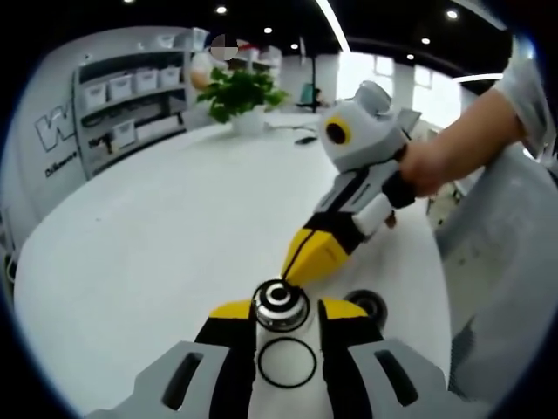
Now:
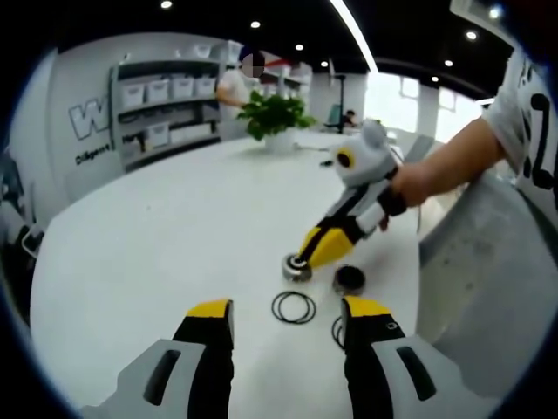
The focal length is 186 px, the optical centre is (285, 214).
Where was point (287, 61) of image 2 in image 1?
[255, 45]
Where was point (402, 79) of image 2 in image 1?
[375, 58]
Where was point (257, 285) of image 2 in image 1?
hidden
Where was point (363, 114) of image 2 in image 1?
[336, 94]
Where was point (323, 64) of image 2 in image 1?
[293, 46]
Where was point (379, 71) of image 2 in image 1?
[352, 50]
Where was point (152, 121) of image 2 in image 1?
[117, 121]
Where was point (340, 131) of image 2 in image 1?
[313, 111]
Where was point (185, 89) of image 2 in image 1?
[149, 82]
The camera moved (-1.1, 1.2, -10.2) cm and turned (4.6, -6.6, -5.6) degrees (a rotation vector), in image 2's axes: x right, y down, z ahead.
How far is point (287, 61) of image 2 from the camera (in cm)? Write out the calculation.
Match in image 1: (255, 45)
Lens distortion: too large to triangulate
Depth ≈ 318.4 cm
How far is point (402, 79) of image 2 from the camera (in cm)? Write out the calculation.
Match in image 1: (375, 58)
Lens distortion: too large to triangulate
Depth ≈ 330.5 cm
